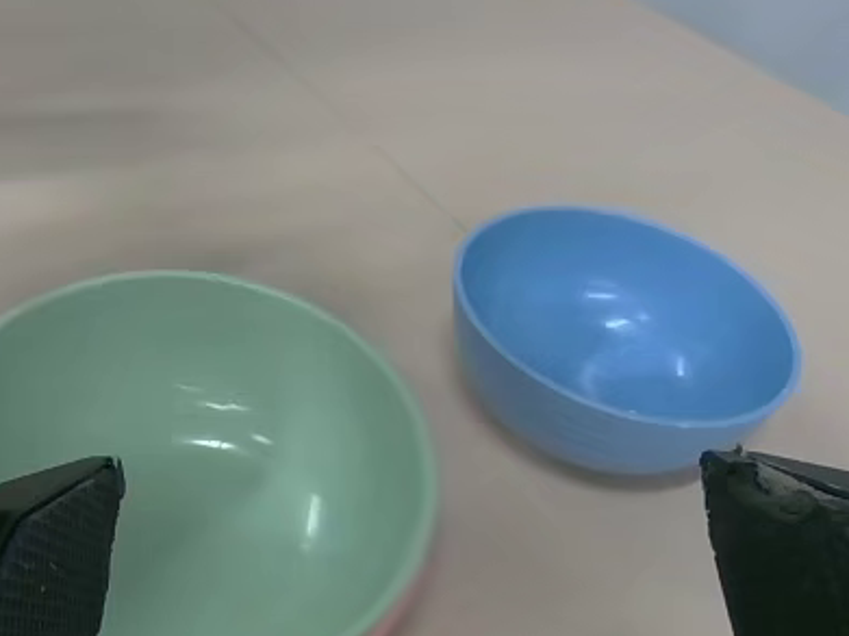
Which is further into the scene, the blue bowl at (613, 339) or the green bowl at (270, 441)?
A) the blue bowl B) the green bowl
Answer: A)
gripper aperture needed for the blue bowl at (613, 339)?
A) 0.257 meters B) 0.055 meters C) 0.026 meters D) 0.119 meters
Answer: D)
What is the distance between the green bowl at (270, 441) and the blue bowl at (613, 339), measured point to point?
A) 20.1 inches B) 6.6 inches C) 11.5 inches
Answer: B)
